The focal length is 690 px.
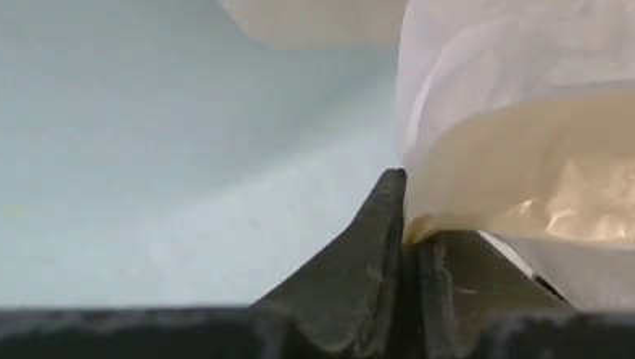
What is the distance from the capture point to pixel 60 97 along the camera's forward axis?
1.007 ft

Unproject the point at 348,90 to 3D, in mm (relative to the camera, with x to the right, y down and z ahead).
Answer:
(18, -47, 367)

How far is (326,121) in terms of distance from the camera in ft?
1.198

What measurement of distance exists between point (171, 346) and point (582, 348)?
1.9 cm

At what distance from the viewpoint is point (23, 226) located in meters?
0.314

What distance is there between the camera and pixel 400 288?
9.1 cm

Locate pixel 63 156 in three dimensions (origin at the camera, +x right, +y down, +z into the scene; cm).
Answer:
(-10.6, -1.1, 31.4)

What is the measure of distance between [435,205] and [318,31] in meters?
0.228

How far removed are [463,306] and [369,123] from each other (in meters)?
0.303

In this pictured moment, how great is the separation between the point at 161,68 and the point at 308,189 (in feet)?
0.323

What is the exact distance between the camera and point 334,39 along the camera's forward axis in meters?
0.340

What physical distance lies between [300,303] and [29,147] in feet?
0.834

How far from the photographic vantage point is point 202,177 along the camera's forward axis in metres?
0.343

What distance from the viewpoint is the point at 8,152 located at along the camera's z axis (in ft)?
0.997

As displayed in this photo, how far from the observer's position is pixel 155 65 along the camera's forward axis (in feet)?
1.051

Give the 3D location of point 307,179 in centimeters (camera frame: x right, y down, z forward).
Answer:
(-0.4, -0.1, 36.8)

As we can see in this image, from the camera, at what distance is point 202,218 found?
1.141ft

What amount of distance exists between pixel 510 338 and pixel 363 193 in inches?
13.91
